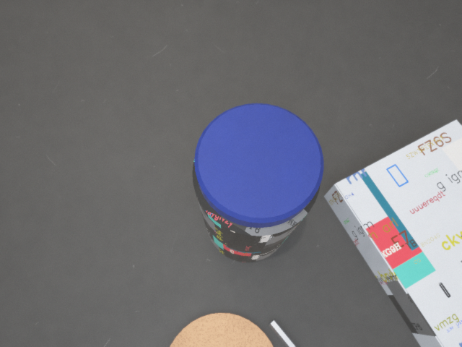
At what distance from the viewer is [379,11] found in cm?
40.0

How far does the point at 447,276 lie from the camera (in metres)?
0.265

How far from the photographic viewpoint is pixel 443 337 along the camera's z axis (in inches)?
9.88

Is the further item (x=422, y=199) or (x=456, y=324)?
(x=422, y=199)

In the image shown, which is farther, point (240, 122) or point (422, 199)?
point (422, 199)

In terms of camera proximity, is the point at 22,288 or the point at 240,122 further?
the point at 22,288

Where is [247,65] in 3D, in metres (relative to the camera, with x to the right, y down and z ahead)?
(0.017, -0.114, 0.374)

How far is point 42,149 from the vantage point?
1.114 feet

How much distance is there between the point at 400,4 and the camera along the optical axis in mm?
403

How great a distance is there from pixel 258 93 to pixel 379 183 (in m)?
0.148

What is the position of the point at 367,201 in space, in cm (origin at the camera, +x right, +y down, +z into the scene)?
(11.0, 2.2, 28.6)

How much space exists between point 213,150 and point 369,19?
1.035ft

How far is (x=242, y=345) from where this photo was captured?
277 mm

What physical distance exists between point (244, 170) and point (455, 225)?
8.04 inches

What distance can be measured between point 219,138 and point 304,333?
7.49 inches

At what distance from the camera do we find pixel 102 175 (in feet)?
1.084

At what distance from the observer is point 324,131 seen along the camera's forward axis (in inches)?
13.65
